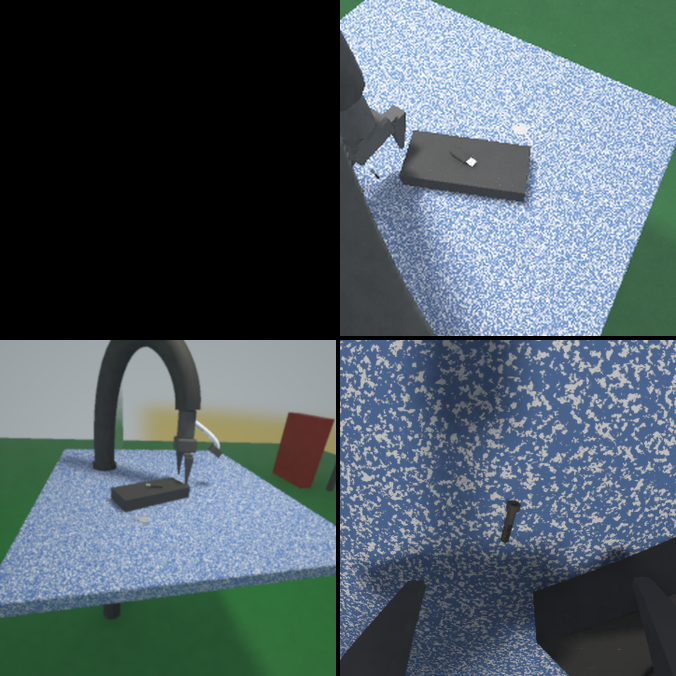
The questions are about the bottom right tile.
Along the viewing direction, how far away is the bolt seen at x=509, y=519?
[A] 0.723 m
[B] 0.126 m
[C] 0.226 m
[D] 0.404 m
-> [B]
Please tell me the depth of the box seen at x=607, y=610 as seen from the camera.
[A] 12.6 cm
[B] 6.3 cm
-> [A]
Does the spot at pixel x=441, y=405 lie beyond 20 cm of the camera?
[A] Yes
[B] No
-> [B]
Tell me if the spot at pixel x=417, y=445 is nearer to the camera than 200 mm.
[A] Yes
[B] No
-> [A]
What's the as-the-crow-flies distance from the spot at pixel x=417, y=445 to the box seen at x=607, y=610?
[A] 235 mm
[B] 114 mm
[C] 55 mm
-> [B]
